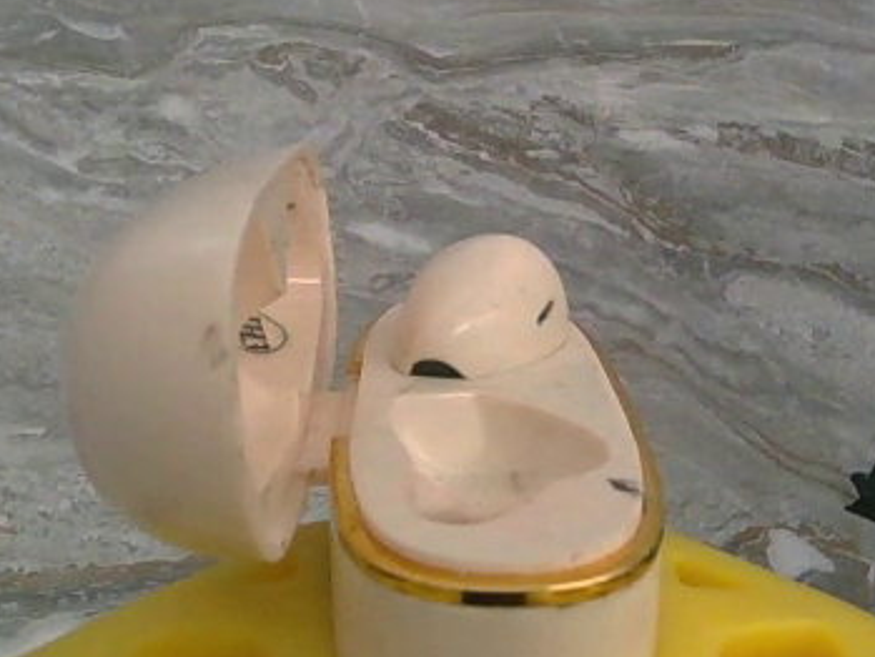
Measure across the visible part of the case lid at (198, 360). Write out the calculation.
Actual size ≈ 2.8 cm
Edges: (184, 549), (214, 171)
Apparent size = sqrt((214 - 184)^2 + (549 - 171)^2) = 379 px
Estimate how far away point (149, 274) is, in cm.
6.2
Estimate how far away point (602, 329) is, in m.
0.365
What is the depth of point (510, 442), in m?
0.071
